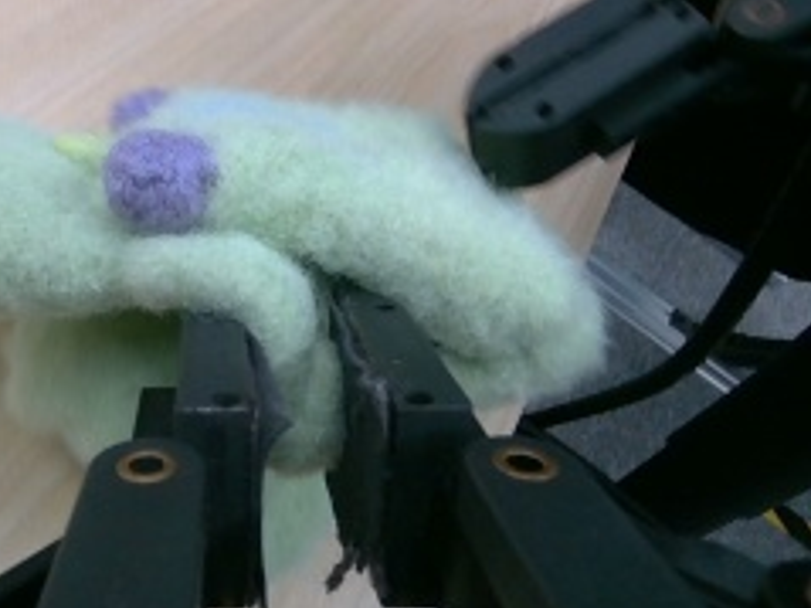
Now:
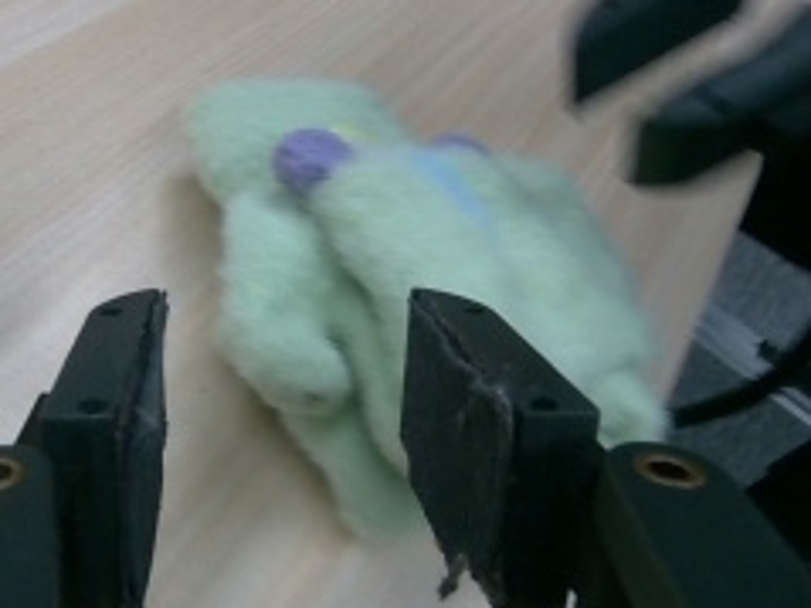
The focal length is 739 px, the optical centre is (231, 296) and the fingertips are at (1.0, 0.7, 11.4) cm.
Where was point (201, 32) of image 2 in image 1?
out of view
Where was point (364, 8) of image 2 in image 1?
out of view
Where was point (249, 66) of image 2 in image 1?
[79, 30]
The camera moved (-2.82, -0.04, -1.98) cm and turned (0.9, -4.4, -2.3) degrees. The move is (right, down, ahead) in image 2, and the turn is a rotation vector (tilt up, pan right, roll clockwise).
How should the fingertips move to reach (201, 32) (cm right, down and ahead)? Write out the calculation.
Match in image 1: out of view, so can't triangulate
Estimated depth: about 22.2 cm
Right of the camera = (x - centre x) * depth / focal length = (201 - 231) * 22.2 / 739 = -0.9 cm
Down from the camera = (y - centre y) * depth / focal length = (32 - 296) * 22.2 / 739 = -7.9 cm
Offset = (right, down, depth) - fingertips = (-0.9, -7.9, 22.2) - (1.0, 0.7, 11.4) = (-1.9, -8.6, 10.8) cm
Between the fingers? no
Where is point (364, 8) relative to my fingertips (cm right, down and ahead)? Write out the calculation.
Match in image 1: out of view, so can't triangulate
Estimated depth: about 25.2 cm
Right of the camera = (x - centre x) * depth / focal length = (364 - 231) * 25.2 / 739 = 4.5 cm
Down from the camera = (y - centre y) * depth / focal length = (8 - 296) * 25.2 / 739 = -9.8 cm
Offset = (right, down, depth) - fingertips = (4.5, -9.8, 25.2) - (1.0, 0.7, 11.4) = (3.5, -10.5, 13.8) cm
Between the fingers? no
